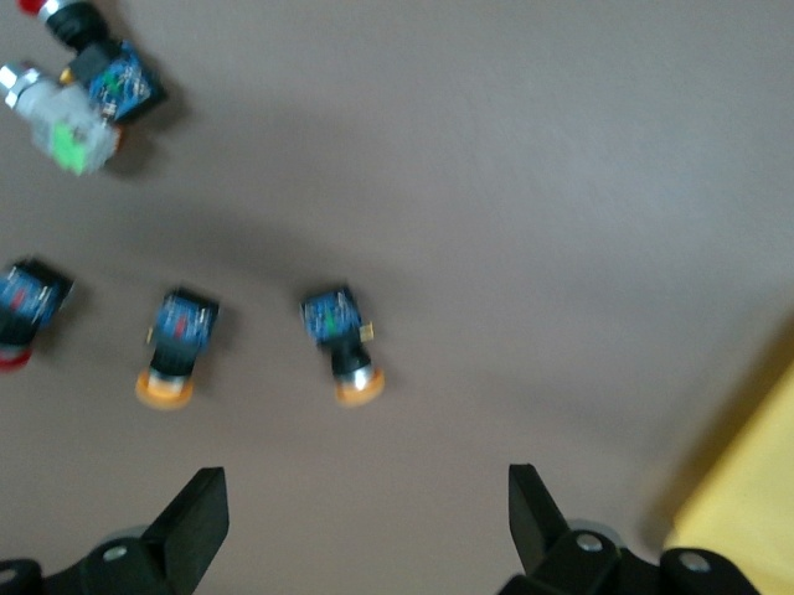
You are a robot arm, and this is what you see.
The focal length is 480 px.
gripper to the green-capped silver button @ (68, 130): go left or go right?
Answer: left
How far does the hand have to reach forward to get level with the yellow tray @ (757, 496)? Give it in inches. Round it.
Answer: 9 in
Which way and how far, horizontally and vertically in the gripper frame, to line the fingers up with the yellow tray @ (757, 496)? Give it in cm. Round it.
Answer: right by 31 cm, then down by 13 cm
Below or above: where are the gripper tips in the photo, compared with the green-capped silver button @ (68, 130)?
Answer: below
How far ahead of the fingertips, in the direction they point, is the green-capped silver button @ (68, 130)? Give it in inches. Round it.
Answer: 5 in
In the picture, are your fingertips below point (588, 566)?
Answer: no
